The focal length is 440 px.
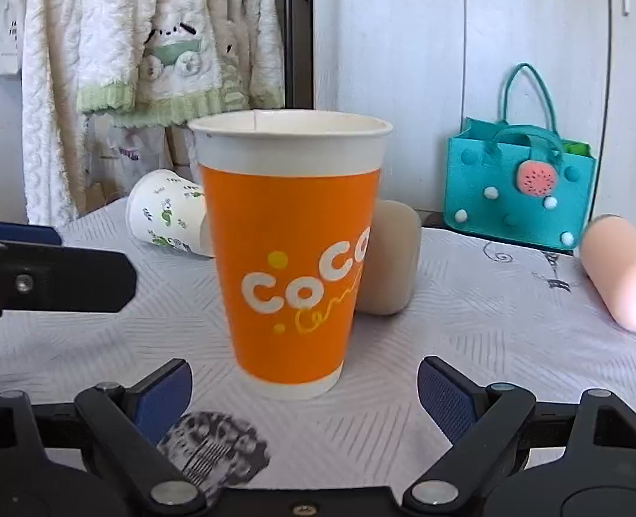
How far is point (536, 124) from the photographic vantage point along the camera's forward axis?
882 mm

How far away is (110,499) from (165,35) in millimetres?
827

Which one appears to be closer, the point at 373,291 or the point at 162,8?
the point at 373,291

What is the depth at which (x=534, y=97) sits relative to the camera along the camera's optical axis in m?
0.860

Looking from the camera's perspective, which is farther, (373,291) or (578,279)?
(578,279)

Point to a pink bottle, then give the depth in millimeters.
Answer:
(629, 273), 263 millimeters

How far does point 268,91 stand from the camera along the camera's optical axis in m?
0.966

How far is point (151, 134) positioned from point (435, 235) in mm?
1092

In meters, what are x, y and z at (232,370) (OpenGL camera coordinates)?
(-0.048, -0.063, -0.240)

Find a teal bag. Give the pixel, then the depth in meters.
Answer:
(517, 184), 0.779 meters

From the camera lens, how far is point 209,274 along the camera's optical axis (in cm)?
34.4

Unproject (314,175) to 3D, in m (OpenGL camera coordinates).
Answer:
(-0.001, 0.031, -0.164)

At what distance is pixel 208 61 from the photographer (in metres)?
0.757

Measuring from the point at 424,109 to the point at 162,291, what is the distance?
822 millimetres

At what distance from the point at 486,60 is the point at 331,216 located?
897 mm

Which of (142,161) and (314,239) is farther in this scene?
(142,161)

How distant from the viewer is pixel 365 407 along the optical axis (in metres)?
0.216

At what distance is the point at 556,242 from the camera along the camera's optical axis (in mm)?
802

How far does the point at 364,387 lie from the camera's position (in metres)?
0.230
